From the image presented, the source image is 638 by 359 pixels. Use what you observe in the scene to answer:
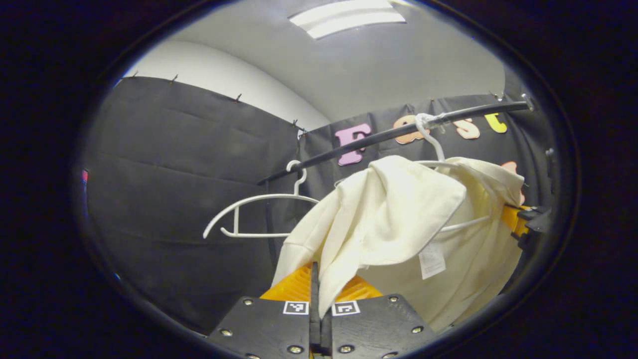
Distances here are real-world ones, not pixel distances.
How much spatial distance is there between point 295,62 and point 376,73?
1261mm

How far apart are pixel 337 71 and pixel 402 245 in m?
2.719

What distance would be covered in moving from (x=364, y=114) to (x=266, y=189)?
106.6 cm

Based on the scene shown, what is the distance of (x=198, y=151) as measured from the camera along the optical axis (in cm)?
70.5

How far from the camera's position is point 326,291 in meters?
0.083

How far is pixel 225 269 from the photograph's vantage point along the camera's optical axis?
632 mm

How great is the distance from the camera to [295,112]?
222.1 centimetres

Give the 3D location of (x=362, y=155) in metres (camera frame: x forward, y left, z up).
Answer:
(1.034, -0.296, 0.202)

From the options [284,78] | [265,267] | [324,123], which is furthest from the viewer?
[324,123]

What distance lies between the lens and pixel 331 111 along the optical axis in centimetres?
293.0

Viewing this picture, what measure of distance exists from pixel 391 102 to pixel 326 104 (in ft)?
4.049

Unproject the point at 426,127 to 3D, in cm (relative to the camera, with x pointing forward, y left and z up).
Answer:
(19.4, -17.1, 9.7)

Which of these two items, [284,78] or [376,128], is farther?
[284,78]

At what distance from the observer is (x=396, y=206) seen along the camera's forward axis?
0.118 metres

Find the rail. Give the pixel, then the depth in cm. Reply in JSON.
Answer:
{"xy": [389, 132], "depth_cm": 24.1}

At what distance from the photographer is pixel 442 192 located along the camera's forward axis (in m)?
0.099

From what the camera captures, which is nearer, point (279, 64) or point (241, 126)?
point (241, 126)

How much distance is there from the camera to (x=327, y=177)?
44.39 inches
